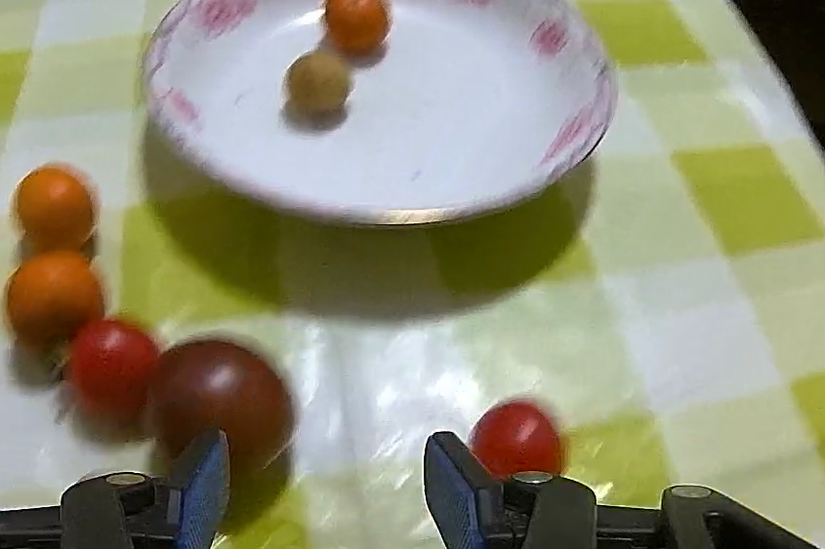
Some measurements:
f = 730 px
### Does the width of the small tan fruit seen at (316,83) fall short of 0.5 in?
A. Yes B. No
B.

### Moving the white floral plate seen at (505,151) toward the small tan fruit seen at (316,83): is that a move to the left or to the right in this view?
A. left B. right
A.

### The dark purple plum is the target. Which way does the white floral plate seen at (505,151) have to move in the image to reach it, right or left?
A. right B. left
B.

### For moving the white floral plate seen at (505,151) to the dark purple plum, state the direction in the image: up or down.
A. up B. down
B.

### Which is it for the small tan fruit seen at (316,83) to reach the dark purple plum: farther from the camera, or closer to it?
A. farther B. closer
B.

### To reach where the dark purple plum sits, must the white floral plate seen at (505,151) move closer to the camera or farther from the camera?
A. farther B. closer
B.

